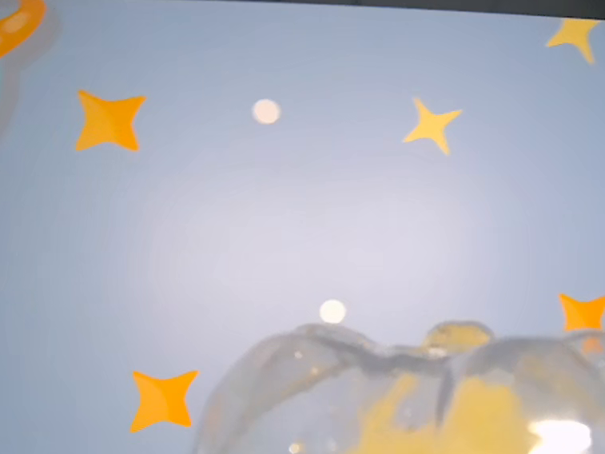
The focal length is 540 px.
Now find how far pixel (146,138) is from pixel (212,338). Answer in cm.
16.1

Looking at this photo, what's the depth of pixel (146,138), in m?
0.498

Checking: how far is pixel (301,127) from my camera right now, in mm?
506

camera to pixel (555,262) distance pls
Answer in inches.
19.2

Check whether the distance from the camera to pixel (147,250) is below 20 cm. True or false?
False

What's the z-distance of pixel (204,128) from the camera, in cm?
50.2

